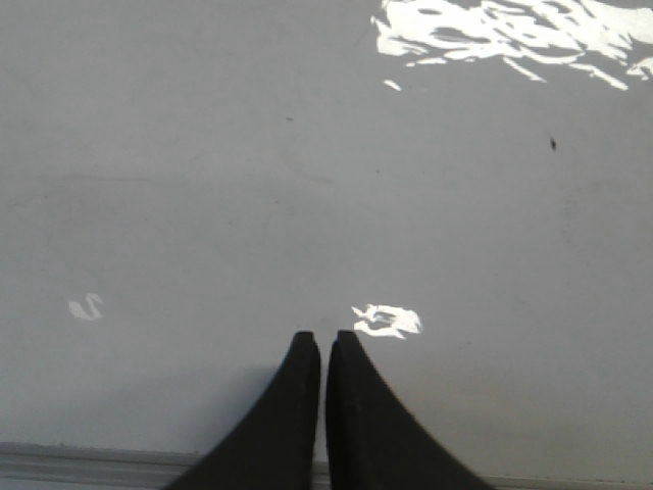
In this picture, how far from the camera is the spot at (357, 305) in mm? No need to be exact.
150
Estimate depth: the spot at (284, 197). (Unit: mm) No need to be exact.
153
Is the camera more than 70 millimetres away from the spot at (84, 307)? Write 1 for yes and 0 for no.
1
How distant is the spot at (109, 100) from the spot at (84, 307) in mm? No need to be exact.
63
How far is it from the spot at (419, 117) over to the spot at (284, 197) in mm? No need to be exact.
49
